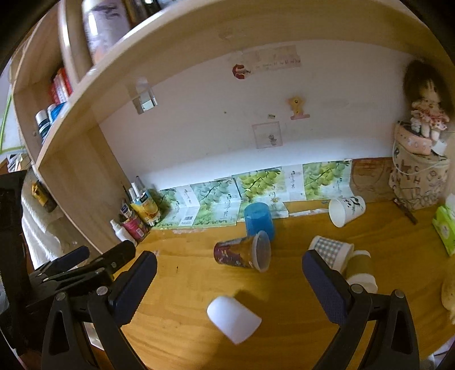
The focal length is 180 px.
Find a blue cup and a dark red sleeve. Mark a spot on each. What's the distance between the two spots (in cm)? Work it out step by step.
Blue cup: pixel (259, 219), depth: about 41.9 cm
Dark red sleeve: pixel (244, 252), depth: about 33.8 cm
Gap in the image plane: about 7.1 cm
Depth gap = 41.9 - 33.8 = 8.1 cm
Straight-line distance = sqrt(gap in the image plane^2 + depth gap^2) = sqrt(7.1^2 + 8.1^2) = 10.8 cm
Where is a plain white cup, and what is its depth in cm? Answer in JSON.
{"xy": [233, 319], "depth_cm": 25.0}
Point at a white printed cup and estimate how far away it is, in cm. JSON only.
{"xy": [345, 210], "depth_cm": 34.0}
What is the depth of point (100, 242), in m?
0.464
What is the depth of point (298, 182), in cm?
49.9
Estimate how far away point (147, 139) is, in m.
0.493
